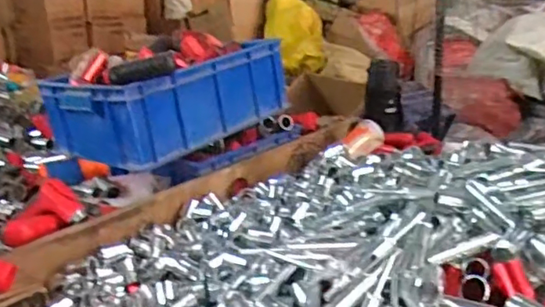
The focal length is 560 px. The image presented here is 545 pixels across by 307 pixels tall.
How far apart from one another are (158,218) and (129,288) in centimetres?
14.6

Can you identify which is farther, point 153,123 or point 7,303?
point 153,123

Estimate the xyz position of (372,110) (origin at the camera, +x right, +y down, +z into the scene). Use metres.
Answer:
(0.246, -0.107, 1.389)

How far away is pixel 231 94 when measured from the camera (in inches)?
41.18

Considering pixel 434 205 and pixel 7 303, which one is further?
pixel 434 205

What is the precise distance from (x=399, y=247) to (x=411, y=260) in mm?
27

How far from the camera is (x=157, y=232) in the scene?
2.831 feet

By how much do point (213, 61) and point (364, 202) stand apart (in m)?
0.388

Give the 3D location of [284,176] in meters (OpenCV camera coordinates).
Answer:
(0.021, 0.039, 0.958)

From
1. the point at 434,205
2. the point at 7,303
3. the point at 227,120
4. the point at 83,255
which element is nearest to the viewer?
the point at 7,303

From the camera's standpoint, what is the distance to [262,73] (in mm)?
1100

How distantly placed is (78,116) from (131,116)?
17.7 cm

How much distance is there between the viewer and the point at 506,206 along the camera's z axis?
0.659m

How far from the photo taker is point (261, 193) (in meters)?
0.956

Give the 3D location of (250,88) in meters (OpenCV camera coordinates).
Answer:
(-0.041, -0.126, 1.084)

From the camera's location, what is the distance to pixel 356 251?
0.645 meters

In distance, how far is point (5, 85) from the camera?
7.647 ft

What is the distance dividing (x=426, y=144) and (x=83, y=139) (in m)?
0.773

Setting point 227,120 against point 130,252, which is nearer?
point 130,252

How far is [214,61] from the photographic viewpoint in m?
1.003

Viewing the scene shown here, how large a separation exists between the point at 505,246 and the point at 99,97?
25.02 inches

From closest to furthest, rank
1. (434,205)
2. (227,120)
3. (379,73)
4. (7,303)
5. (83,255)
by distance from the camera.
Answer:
(7,303), (434,205), (83,255), (227,120), (379,73)

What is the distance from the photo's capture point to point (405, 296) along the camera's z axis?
579 millimetres
